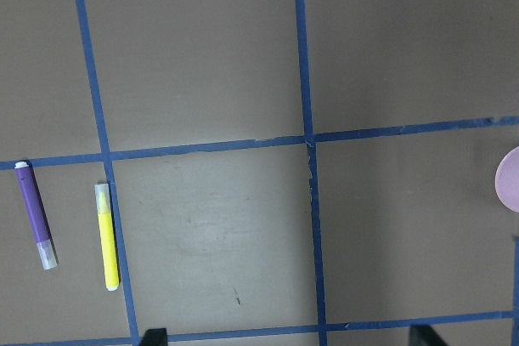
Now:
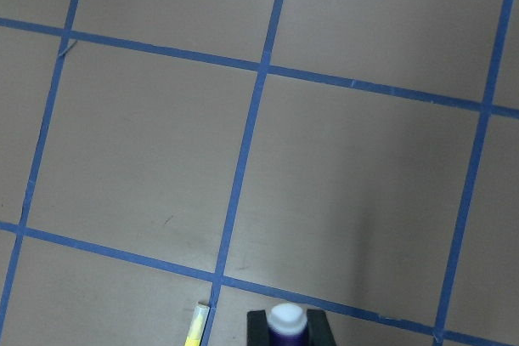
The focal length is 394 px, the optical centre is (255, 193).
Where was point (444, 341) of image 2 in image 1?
[317, 144]
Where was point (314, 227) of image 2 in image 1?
[174, 79]
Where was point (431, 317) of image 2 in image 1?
[300, 127]
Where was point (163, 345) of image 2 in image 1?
[83, 229]
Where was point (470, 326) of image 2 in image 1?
[335, 124]
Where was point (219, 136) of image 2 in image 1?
[56, 20]
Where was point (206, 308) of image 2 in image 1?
[105, 184]
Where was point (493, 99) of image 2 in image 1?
out of view
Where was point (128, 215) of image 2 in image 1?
[4, 125]
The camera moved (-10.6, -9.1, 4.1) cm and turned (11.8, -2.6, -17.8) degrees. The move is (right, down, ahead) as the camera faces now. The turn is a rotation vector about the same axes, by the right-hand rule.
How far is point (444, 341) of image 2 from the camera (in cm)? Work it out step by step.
Same point in image 1: (317, 144)
Lens distortion: small
Corrected for the turn = (317, 144) rotated by (-11.8, 2.6, 17.8) degrees = (335, 248)
Disparity in x = 335 - 444 = -109 px
Pixels from centre = 335 - 255 = 80 px
Depth = (focal length · move right - pixels from centre · move ahead) / disparity = (394 · (-10.6) - 80 · 4.1) / (-109) = (-4176.4 - 328) / (-109) = -4504.4 / (-109) = 41.3 cm
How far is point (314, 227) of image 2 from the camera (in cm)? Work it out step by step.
Same point in image 1: (174, 79)
Lens distortion: small
Corrected for the turn = (174, 79) rotated by (-11.8, 2.6, 17.8) degrees = (220, 147)
Disparity in x = 220 - 314 = -94 px
Pixels from centre = 220 - 255 = -35 px
Depth = (focal length · move right - pixels from centre · move ahead) / disparity = (394 · (-10.6) - (-35) · 4.1) / (-94) = (-4176.4 - (-143.5)) / (-94) = -4032.9 / (-94) = 42.9 cm
